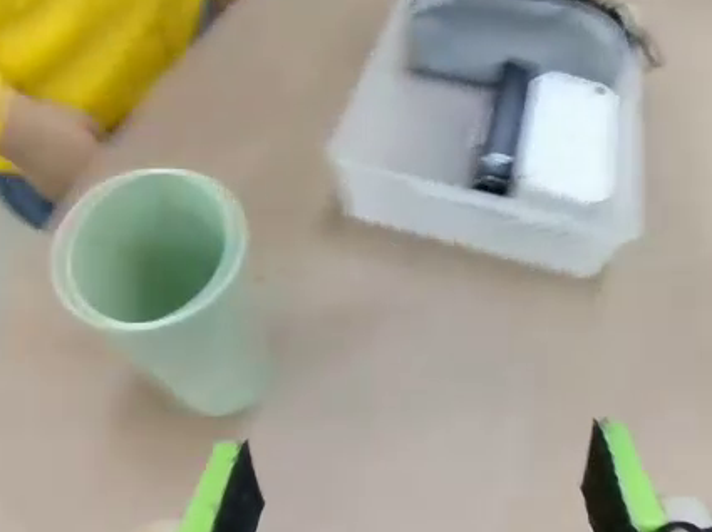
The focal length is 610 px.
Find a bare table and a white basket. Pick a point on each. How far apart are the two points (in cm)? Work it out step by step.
Bare table: at (392, 392), depth: about 40.0 cm
White basket: at (458, 203), depth: about 40.1 cm
Difference in the image plane: about 13.4 cm
Depth difference = 40.1 - 40.0 = 0.1 cm
Distance = sqrt(difference in the image plane^2 + depth difference^2) = sqrt(13.4^2 + 0.1^2) = 13.4 cm
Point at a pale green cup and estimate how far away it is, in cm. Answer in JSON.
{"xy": [156, 280], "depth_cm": 34.0}
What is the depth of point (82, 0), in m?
0.489
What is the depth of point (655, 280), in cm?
44.9
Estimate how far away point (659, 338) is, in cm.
42.3
